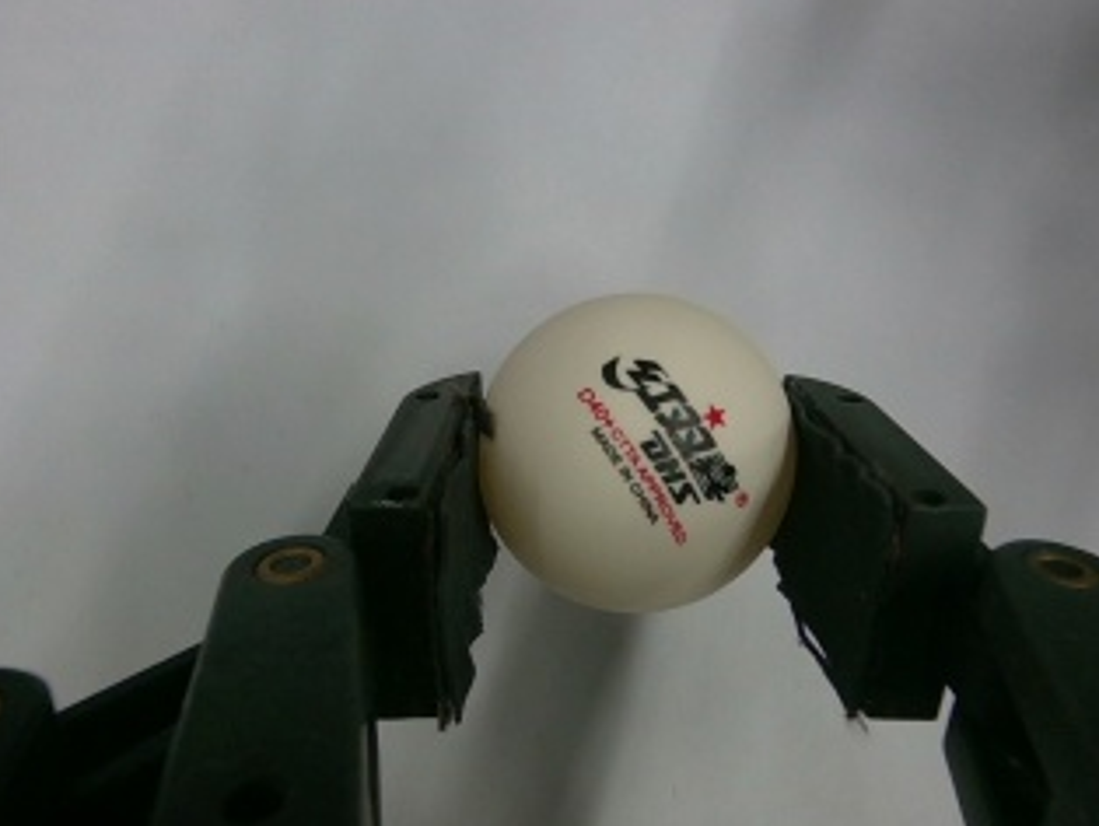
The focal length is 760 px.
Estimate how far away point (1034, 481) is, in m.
0.149
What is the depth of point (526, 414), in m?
0.076
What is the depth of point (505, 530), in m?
0.082
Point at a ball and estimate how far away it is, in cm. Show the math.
Location: (635, 463)
Opposite edges: (637, 295), (637, 610)
Span in the image = 610 - 295 = 315 px
Physical span ≈ 3.2 cm
Distance = focal length · physical span / span in the image = 760 · 3.2 / 315 = 7.7 cm
